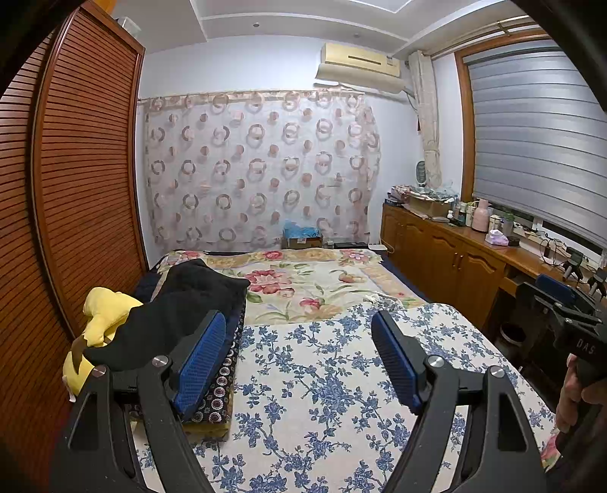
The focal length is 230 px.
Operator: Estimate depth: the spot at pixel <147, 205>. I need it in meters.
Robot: I'd estimate 1.787 meters.
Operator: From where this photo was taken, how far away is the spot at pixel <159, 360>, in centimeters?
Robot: 7.0 centimeters from the camera.
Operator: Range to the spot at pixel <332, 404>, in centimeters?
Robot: Approximately 27.8 centimeters.
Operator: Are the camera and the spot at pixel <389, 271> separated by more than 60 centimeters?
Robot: Yep.
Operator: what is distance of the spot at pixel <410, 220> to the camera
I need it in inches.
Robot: The camera is 67.6 inches from the spot at pixel <410, 220>.
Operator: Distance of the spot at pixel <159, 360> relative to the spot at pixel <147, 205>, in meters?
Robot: Estimated: 2.221 meters.
